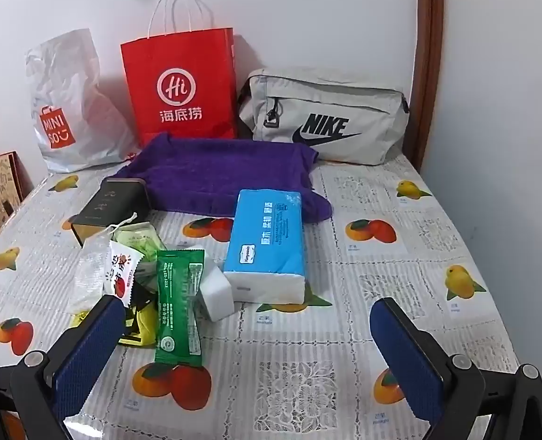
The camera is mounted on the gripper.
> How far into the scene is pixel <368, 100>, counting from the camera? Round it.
55 cm
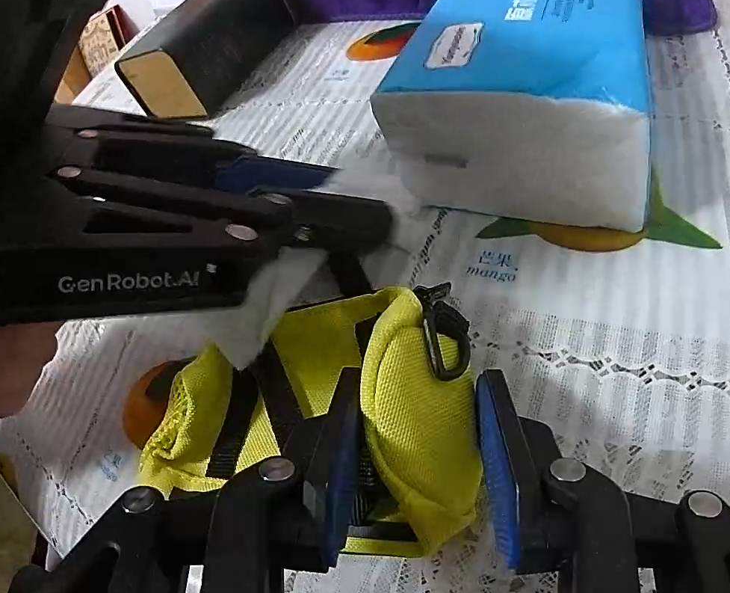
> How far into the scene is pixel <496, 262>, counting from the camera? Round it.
15 cm
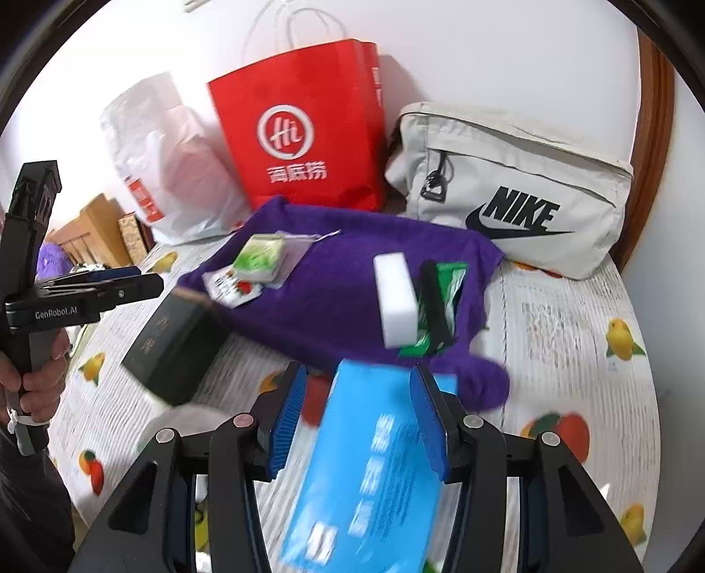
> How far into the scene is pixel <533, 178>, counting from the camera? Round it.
25 cm
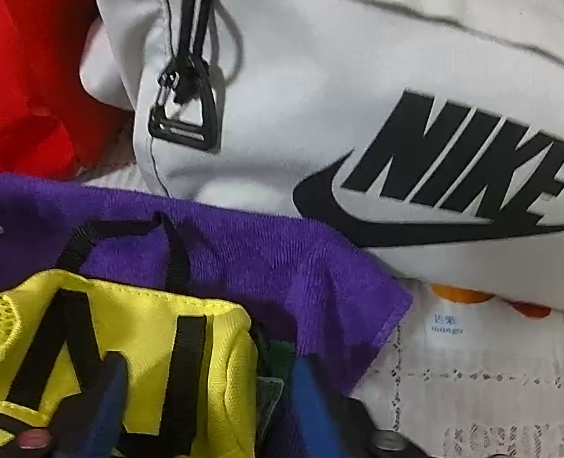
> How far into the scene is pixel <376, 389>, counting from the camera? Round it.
16 cm
